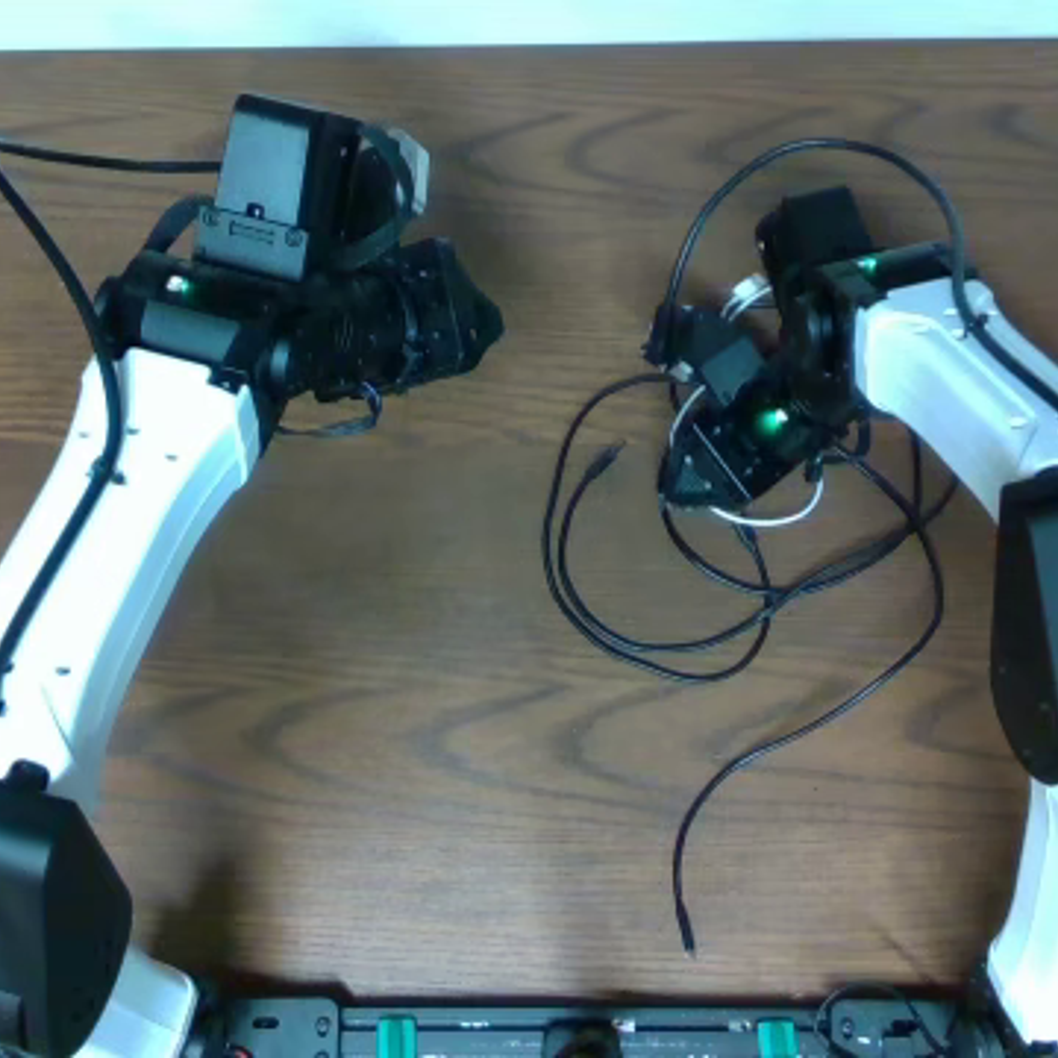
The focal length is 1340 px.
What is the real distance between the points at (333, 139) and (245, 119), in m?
0.041
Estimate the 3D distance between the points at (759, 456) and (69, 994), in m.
0.533
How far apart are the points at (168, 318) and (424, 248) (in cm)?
18.4
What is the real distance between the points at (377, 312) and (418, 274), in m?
0.038
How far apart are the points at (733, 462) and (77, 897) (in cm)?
51.0
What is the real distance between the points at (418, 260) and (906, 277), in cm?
24.6
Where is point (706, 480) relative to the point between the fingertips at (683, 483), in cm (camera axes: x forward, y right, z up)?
0.2, 1.7, 0.2
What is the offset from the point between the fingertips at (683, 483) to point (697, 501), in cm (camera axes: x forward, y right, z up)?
-3.6, 0.4, -1.3
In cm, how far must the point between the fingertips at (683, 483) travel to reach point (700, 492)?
4.2
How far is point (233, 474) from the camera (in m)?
0.538
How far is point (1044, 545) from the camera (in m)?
0.501
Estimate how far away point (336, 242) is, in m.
0.612
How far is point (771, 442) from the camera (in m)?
0.819
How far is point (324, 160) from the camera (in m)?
0.590
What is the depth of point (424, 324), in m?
0.680
